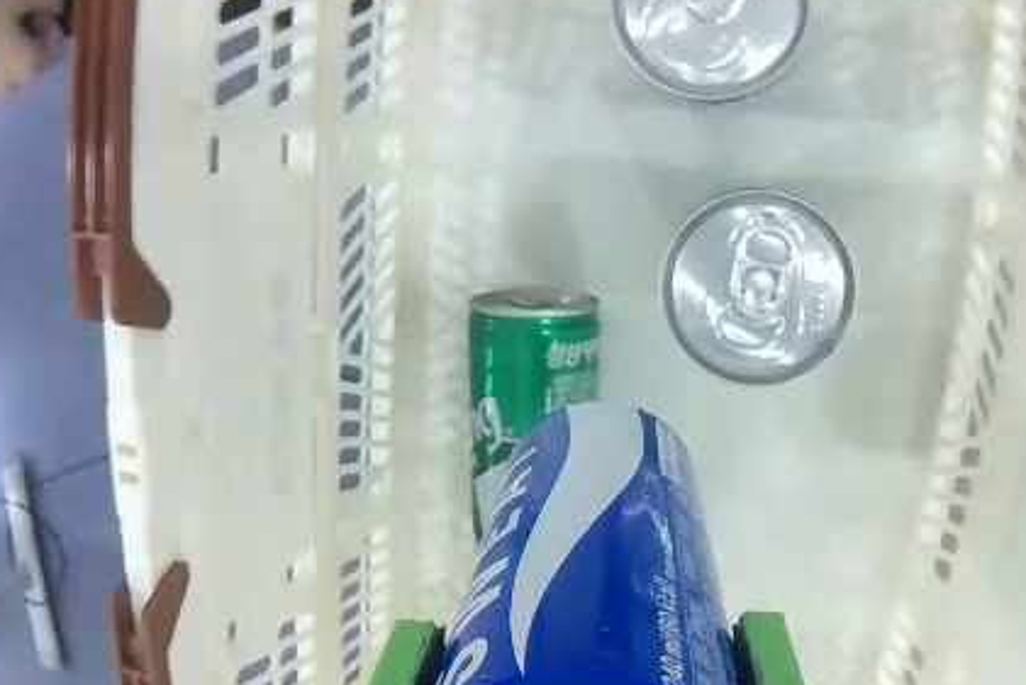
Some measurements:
Q: Planning a pinch grasp on the silver-topped can at <761, 286>: how wide is it?
A) 15.2 cm
B) 26.6 cm
C) 8.7 cm
D) 5.0 cm
A: D) 5.0 cm
Q: Figure out whether the open basket at <123, 176> or the green can at <532, 379> is nearer the camera.
A) the green can
B) the open basket
A: B) the open basket
Q: For the silver-topped can at <761, 286> and the blue can at <583, 642>, whose distance to the camera is larger?
A) the silver-topped can
B) the blue can
A: A) the silver-topped can
